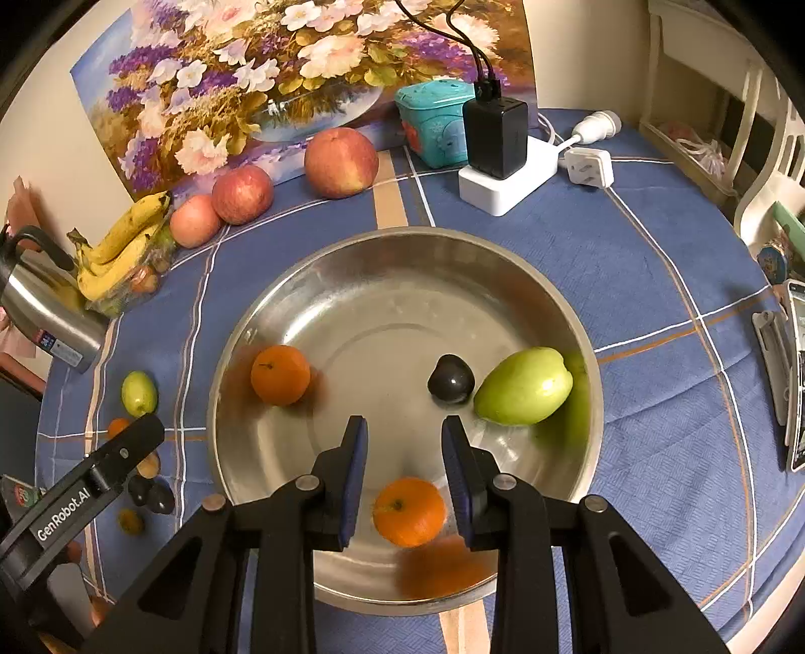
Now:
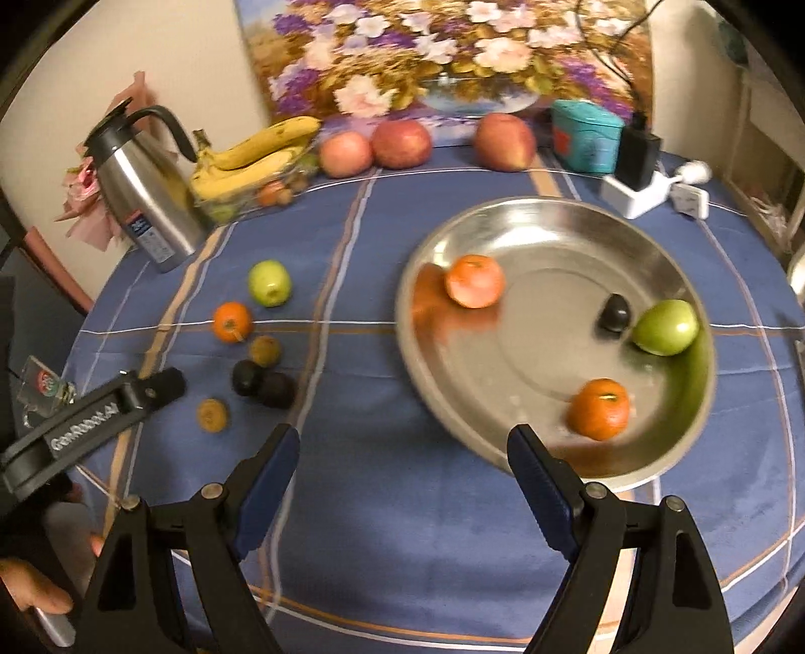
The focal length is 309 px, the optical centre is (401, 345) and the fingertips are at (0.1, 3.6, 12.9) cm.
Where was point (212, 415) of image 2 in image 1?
[129, 522]
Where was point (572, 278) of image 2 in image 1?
[404, 333]
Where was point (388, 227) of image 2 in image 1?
[229, 306]
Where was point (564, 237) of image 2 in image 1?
[392, 278]
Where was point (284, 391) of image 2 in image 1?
[165, 501]
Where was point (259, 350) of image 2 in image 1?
[142, 464]
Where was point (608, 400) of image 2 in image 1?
[393, 511]
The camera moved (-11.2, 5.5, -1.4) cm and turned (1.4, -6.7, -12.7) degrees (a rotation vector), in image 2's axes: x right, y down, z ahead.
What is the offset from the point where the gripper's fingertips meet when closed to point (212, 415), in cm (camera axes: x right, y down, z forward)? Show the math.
In image 1: (129, 522)
Lens distortion: too large to triangulate
Depth: about 19.5 cm
Right of the camera: about -14.0 cm
Down from the camera: about 5.2 cm
Offset = (right, down, depth) - fingertips = (-14.0, 5.2, 19.5) - (0.1, 3.6, 12.9) = (-14.1, 1.6, 6.6) cm
Between the fingers? no
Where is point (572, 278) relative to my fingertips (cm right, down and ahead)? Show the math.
In image 1: (404, 333)
Lens distortion: too large to triangulate
Depth: about 21.8 cm
Right of the camera: about 13.8 cm
Down from the camera: about -5.4 cm
Offset = (right, down, depth) - fingertips = (13.8, -5.4, 21.8) - (0.1, 3.6, 12.9) = (13.7, -9.0, 8.9) cm
Between the fingers? no
